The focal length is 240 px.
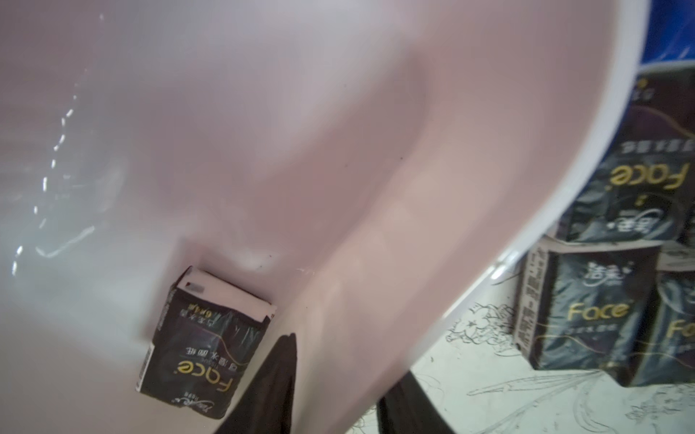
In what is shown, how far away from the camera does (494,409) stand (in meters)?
0.158

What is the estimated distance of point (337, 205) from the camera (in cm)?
11.7

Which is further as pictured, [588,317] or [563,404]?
[563,404]

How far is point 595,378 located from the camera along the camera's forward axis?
15.1 centimetres

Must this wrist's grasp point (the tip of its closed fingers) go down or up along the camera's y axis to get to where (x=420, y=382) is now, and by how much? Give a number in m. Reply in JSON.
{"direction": "down", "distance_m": 0.048}

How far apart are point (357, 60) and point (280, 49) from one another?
0.031 meters

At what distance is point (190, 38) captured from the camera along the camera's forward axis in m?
0.096

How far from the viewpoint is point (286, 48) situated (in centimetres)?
9.6

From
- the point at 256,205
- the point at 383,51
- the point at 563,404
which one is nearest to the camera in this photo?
the point at 383,51

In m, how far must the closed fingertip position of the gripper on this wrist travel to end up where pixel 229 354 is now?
0.053

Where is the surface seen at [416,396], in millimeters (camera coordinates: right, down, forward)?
(21, 45, 64)

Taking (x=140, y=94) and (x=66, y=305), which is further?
(x=66, y=305)

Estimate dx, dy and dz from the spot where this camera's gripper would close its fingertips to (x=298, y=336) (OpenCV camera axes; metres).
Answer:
(-0.018, 0.003, 0.017)

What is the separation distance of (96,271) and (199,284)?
0.180 ft

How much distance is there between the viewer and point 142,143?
0.347ft

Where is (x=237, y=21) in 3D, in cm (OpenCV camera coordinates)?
(-3.8, -6.9, 9.4)

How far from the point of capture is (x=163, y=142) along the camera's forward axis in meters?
0.106

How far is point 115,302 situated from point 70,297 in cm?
2.0

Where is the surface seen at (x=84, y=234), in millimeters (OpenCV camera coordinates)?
(-118, 9, 114)

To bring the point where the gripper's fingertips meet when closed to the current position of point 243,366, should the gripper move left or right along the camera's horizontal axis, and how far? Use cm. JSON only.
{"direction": "left", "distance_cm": 4.4}

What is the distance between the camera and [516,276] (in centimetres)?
13.2

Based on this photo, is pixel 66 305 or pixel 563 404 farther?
pixel 563 404

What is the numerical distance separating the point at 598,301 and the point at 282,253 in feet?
0.480

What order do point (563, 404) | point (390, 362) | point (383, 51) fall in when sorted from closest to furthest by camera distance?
point (390, 362)
point (383, 51)
point (563, 404)

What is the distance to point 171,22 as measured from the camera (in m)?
0.095

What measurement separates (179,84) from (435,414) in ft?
0.447

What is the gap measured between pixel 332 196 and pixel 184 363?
9.9 cm
